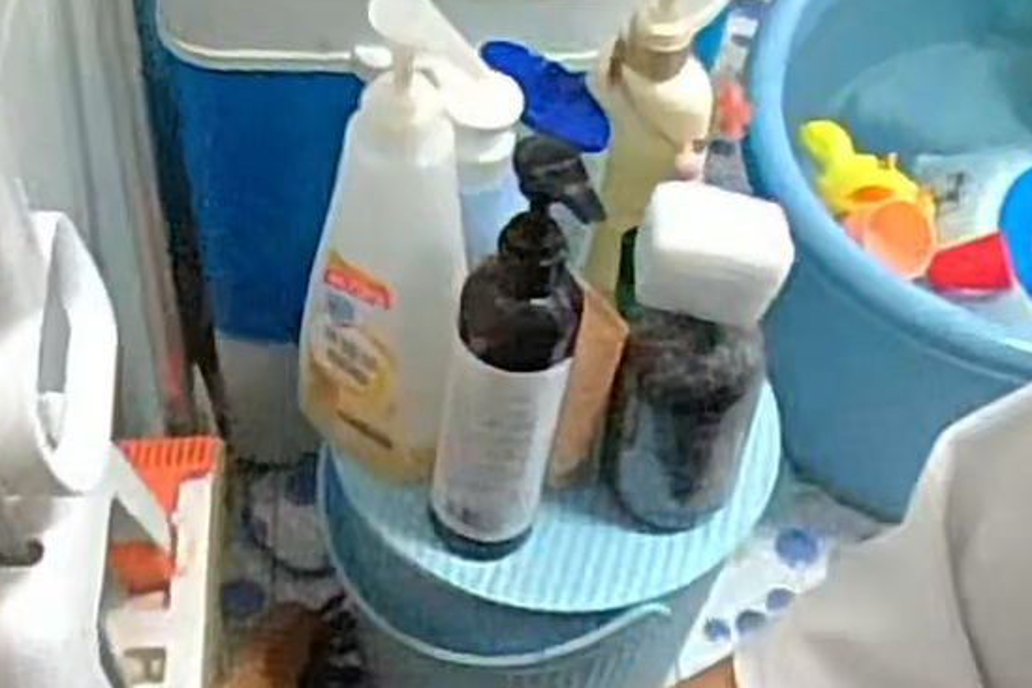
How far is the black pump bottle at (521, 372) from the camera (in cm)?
64.7
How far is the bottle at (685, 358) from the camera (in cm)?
68.5
